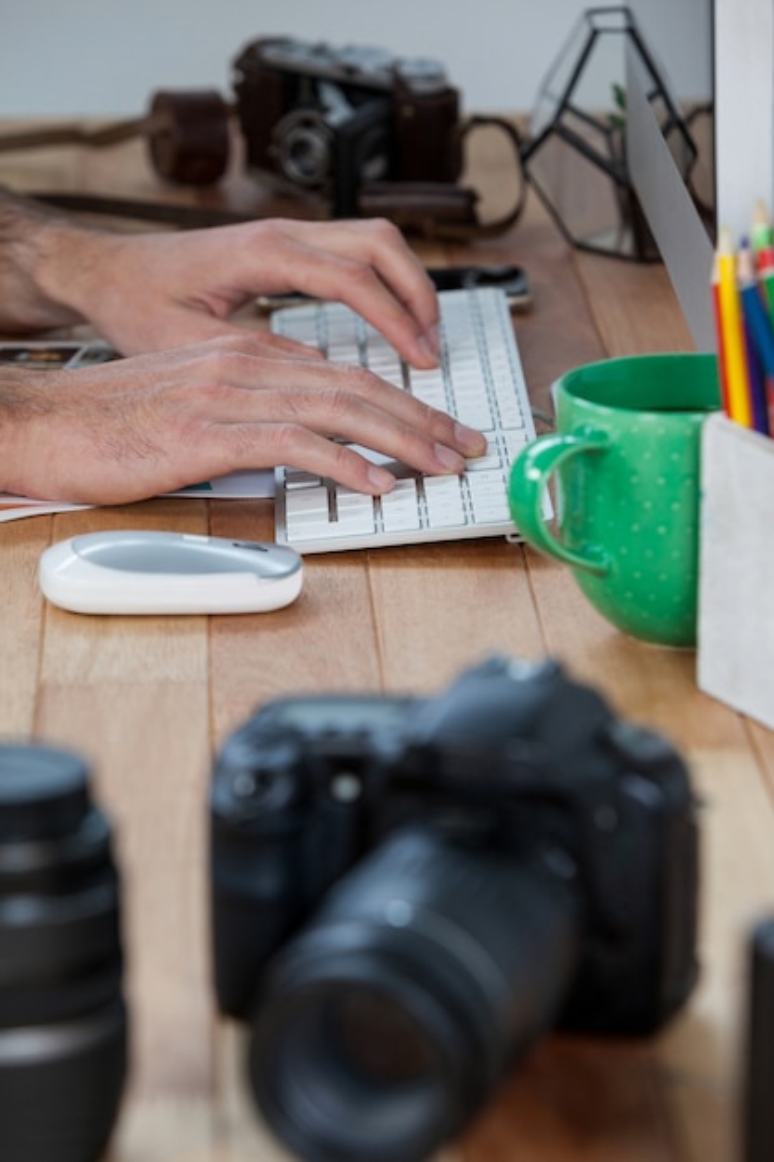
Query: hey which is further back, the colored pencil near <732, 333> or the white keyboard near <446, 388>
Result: the white keyboard
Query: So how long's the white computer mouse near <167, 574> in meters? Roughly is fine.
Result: 0.1 m
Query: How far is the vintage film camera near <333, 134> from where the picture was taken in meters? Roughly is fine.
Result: 1.7 m
